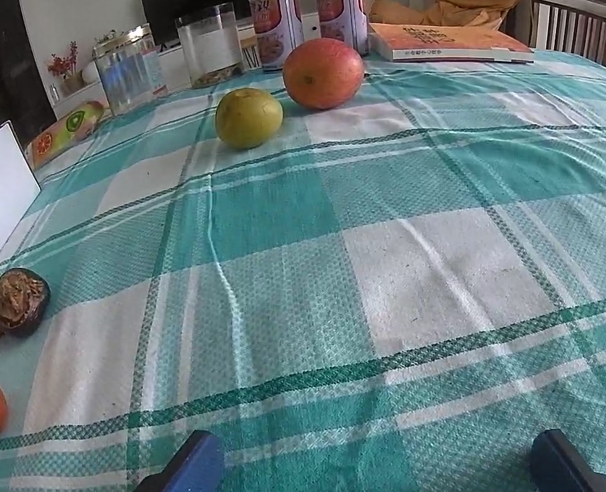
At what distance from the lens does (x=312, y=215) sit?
203mm

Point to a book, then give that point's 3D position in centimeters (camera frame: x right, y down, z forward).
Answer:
[443,44], at (16.7, -27.8, 43.1)

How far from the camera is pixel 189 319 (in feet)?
0.53

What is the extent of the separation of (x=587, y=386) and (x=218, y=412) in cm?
13.3

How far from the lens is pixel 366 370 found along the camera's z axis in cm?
12.5

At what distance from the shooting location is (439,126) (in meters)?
0.27

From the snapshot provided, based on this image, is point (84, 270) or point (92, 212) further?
point (92, 212)

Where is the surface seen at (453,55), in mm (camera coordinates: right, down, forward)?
(176, -257, 424)

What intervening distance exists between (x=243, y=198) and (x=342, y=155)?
0.233ft

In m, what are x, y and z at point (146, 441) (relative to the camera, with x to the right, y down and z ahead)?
(-0.062, 0.068, 0.120)

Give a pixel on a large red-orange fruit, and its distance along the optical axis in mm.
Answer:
[324, 73], 297 mm

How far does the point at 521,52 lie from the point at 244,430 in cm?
54.4

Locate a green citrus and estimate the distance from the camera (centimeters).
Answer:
[249, 118], 26.4 centimeters

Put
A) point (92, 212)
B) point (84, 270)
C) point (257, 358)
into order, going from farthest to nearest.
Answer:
point (92, 212)
point (84, 270)
point (257, 358)

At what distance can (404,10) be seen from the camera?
1.76 m

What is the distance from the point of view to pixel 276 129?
0.28 meters

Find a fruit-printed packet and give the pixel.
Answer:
[67,127]

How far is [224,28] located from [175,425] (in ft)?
1.68

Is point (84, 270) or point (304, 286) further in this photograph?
point (84, 270)

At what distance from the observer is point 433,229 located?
0.18 metres

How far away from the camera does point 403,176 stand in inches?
8.60
